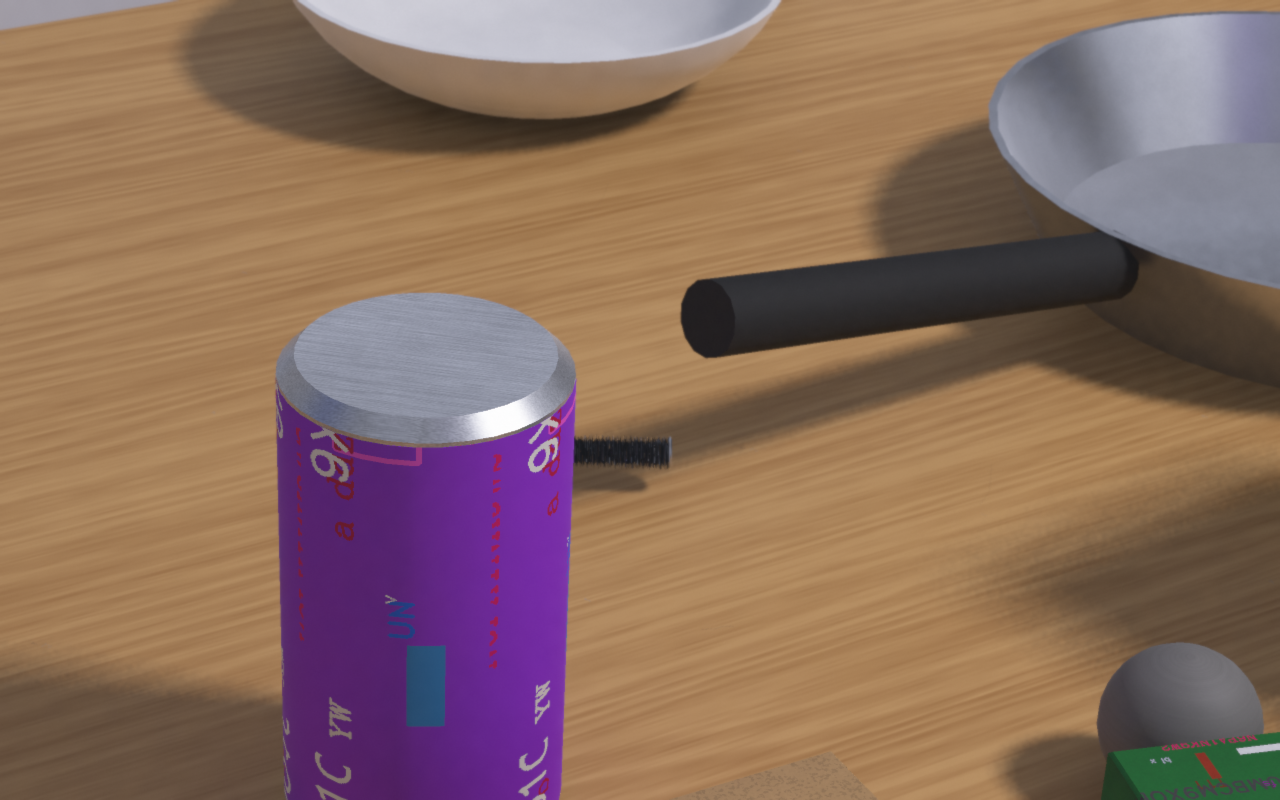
- farther from lens, the spot at x=751, y=795 or the spot at x=1220, y=353: the spot at x=1220, y=353
- front-most of the ball @ x=1176, y=700, the spot at x=781, y=354: the ball @ x=1176, y=700
- true distance the ball @ x=1176, y=700 to the spot at x=347, y=339: 21.4 cm
- deeper object, the spot at x=338, y=89 vs the can @ x=424, y=551: the spot at x=338, y=89
- which farther the spot at x=347, y=339 or the spot at x=1054, y=455: the spot at x=1054, y=455
- the spot at x=585, y=446 depth from viewpoint: 80.3 cm
